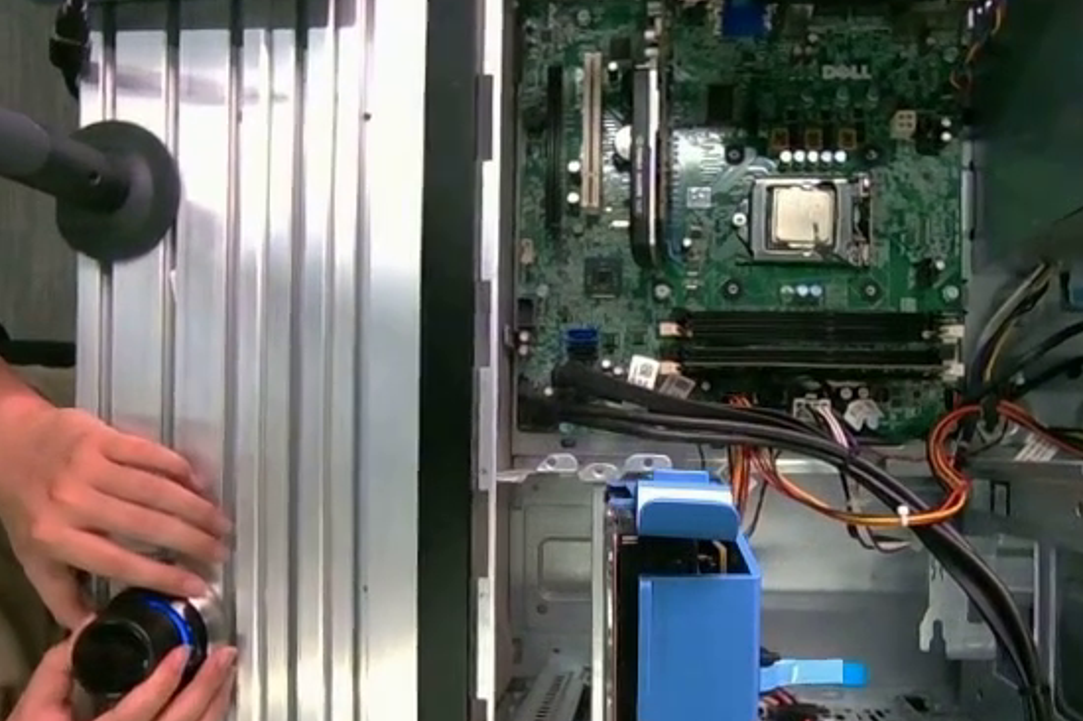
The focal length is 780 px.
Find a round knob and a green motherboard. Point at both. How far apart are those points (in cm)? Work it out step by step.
Round knob: pixel (142, 625), depth ≈ 41.6 cm
Green motherboard: pixel (808, 103), depth ≈ 42.3 cm
Gap in the image plane ≈ 45.9 cm
Depth gap = 42.3 − 41.6 = 0.7 cm
Straight-line distance = √(gap in the image plane² + depth gap²) = √(45.9² + 0.7²) = 45.9 cm
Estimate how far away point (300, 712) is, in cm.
45.7
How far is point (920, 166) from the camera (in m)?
0.42
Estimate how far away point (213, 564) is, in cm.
45.2
